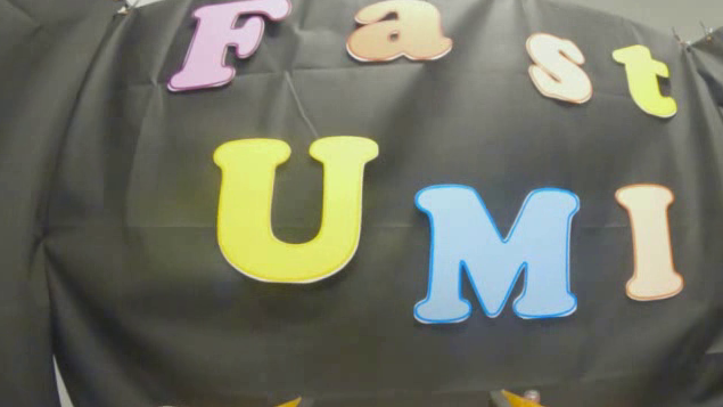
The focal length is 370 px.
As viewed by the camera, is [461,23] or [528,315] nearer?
[528,315]

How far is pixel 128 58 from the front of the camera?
2.700 ft

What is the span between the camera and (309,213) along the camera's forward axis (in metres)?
0.728

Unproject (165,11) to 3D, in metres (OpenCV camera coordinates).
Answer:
(-0.613, -0.682, 0.858)

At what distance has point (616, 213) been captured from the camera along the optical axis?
0.665m

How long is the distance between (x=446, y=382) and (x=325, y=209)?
47.3 centimetres

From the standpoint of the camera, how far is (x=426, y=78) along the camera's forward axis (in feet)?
2.506

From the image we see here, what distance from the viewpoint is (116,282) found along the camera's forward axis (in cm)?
71.0

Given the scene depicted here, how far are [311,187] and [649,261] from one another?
0.784 metres

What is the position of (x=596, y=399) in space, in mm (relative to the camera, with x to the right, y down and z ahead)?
(536, 504, 594)

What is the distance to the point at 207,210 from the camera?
732 mm

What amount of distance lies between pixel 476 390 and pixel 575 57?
0.950 metres

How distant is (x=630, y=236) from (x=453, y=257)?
423mm

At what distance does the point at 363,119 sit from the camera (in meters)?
0.757

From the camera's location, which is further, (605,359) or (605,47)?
(605,47)

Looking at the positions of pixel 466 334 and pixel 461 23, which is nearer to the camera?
pixel 466 334

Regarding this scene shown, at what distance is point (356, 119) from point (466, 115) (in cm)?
23.3

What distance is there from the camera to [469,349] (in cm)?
65.2

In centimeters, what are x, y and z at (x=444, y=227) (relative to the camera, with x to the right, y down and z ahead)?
(16.1, 5.2, 69.1)

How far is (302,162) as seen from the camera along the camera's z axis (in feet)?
2.452

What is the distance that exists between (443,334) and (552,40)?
2.868 feet
